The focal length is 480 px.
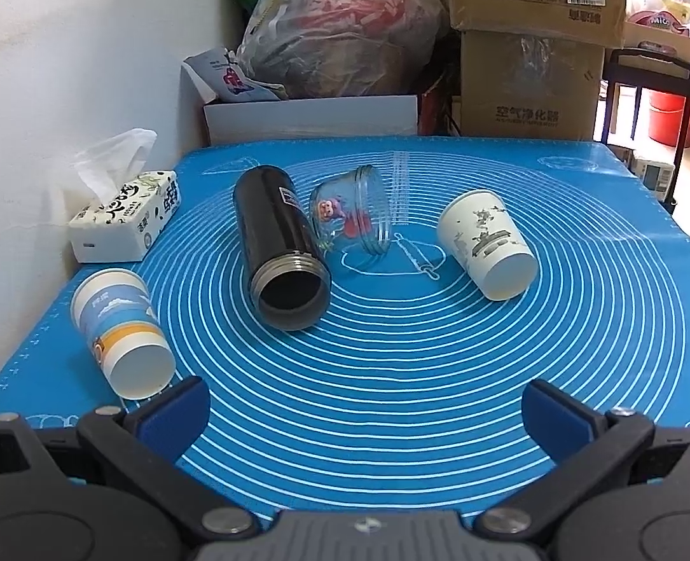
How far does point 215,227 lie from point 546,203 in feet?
1.24

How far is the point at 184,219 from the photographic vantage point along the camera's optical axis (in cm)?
53.9

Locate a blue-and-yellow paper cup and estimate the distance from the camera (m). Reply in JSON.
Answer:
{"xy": [123, 327], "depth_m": 0.299}

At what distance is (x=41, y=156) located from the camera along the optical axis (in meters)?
0.41

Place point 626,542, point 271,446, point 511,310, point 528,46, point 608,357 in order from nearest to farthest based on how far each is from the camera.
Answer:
point 626,542, point 271,446, point 608,357, point 511,310, point 528,46

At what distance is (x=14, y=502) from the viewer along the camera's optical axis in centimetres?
5.5

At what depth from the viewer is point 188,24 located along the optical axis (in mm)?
686

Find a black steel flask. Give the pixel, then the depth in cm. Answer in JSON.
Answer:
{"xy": [278, 251], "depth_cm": 34.9}

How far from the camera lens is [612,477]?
0.07 metres

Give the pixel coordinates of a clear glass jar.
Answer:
[351,219]

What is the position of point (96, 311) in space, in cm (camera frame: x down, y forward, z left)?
(2.3, 30.9, 18.0)

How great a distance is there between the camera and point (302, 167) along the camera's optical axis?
25.03 inches

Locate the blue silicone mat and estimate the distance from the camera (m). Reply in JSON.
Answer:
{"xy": [431, 426], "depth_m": 0.283}

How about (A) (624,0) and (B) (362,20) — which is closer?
(A) (624,0)

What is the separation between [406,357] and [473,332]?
0.06 meters

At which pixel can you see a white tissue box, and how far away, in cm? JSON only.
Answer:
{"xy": [126, 226], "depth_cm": 44.2}

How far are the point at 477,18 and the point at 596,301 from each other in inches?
17.20

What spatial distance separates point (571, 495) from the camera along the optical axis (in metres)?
0.06

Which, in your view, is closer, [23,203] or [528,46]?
[23,203]

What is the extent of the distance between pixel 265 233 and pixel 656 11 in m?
0.80

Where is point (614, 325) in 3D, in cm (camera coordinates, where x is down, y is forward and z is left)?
(3.7, 33.5, -21.4)

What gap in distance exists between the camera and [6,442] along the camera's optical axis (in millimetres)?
75
